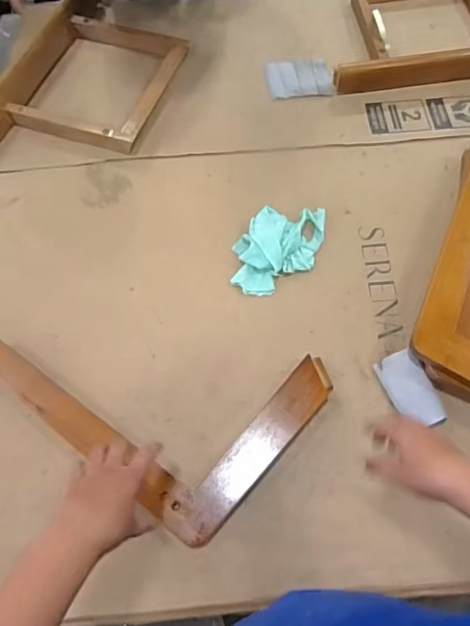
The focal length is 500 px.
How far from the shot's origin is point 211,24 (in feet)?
3.62

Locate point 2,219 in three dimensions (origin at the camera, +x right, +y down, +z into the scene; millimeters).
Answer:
(-431, -179, 965)

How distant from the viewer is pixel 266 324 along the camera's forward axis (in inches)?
33.10

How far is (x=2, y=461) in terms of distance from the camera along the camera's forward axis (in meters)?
0.80

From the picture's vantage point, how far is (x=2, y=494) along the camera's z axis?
78.6 centimetres

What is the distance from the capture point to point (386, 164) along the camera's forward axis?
0.93 metres

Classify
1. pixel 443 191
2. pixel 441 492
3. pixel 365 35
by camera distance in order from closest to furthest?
pixel 441 492 < pixel 443 191 < pixel 365 35

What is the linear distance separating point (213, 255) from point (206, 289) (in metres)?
0.07

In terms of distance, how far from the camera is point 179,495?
752mm

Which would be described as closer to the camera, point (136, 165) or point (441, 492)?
point (441, 492)

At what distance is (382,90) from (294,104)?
18.4 centimetres

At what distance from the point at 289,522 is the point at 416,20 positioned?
107.3cm

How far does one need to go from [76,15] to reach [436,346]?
1017 mm

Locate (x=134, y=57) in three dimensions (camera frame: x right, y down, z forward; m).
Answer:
(-0.219, -0.565, 1.068)

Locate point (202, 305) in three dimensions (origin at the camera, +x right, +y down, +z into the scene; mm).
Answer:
(-54, -17, 878)

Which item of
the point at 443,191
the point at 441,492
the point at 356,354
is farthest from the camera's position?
the point at 443,191

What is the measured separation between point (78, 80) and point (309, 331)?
0.74 metres

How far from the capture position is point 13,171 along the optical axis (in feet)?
3.25

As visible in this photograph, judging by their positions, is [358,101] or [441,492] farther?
[358,101]

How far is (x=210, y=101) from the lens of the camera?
101.2 cm

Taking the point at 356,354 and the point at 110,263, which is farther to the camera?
the point at 110,263

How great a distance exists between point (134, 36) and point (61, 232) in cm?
47.4

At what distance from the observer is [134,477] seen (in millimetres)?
589
